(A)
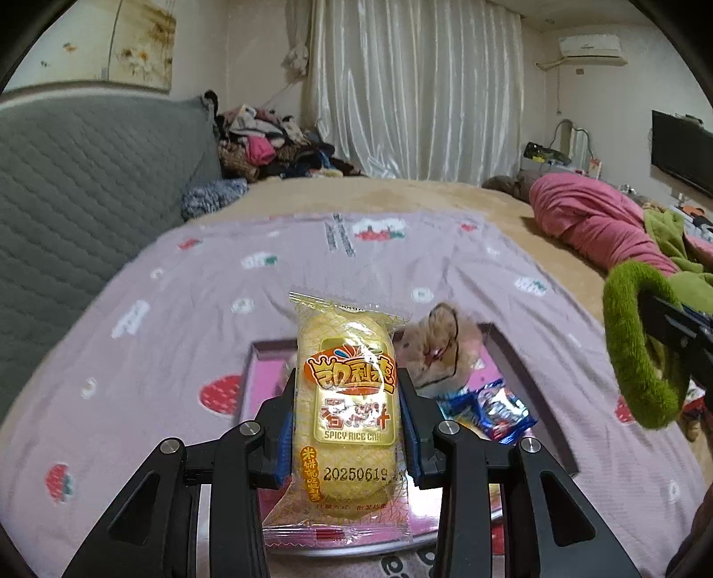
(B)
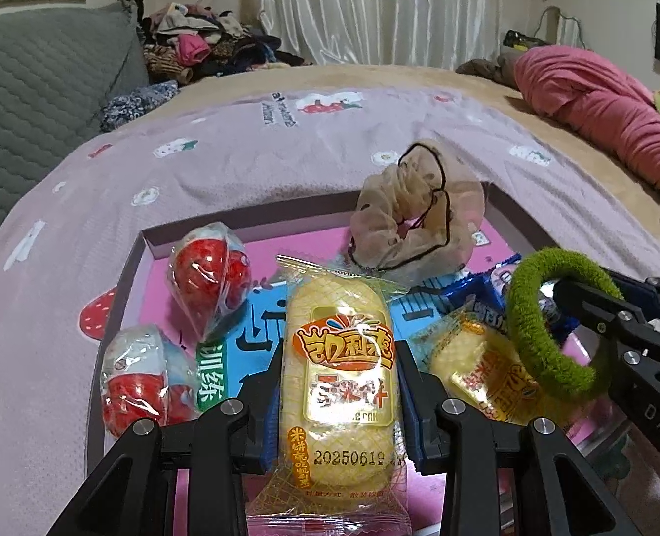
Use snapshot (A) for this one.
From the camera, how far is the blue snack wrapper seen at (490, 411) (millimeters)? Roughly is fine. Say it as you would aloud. Two hundred twenty-seven millimetres
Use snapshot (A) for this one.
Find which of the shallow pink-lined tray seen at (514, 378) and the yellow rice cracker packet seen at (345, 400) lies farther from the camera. The shallow pink-lined tray
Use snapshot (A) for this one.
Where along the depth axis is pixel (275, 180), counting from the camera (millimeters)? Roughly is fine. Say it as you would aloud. One thousand three hundred ninety-one millimetres
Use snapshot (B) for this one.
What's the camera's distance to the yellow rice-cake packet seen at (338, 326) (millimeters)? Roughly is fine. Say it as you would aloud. One hundred one millimetres
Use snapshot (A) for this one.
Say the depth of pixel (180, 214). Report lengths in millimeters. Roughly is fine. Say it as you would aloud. Eight hundred ninety-one millimetres
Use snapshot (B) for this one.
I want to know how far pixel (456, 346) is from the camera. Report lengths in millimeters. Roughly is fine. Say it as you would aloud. One hundred thirty-three millimetres
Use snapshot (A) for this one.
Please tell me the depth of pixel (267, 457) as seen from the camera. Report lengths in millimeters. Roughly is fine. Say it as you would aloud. Sixty-eight millimetres
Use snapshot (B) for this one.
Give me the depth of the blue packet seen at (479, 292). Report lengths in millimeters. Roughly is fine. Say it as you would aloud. One hundred sixty-four millimetres
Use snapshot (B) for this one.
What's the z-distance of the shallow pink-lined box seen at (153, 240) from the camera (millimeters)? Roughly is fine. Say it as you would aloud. Two hundred fourteen millimetres
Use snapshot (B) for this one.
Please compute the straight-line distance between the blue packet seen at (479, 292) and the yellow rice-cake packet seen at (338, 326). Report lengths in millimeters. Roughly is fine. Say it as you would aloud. One hundred six millimetres
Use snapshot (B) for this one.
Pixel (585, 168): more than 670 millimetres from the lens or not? Nope
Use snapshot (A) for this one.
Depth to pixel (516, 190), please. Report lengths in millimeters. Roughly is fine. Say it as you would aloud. One thousand two hundred sixty-one millimetres
